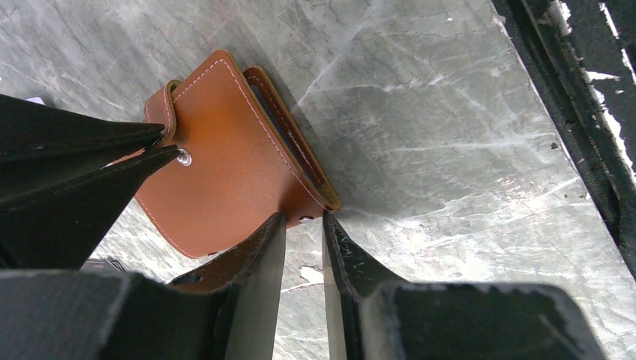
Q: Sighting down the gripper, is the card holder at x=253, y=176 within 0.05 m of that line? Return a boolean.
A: True
